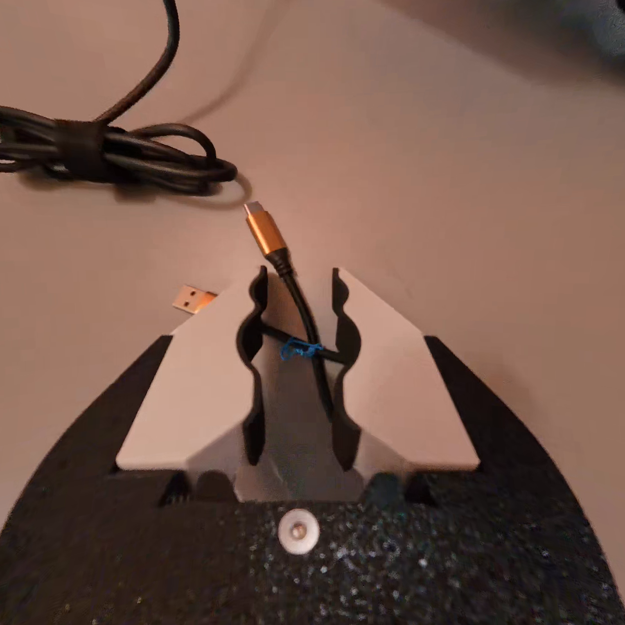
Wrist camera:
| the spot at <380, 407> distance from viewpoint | 76 millimeters |
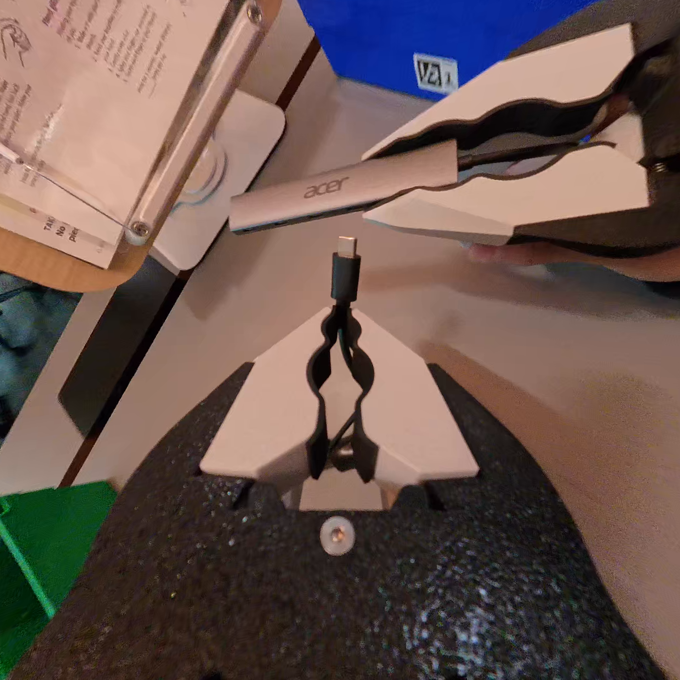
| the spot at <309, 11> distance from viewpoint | 254 millimeters |
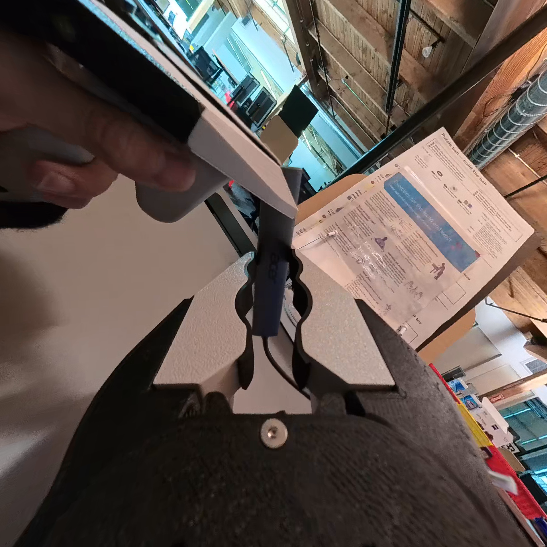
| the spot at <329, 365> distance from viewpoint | 68 millimeters |
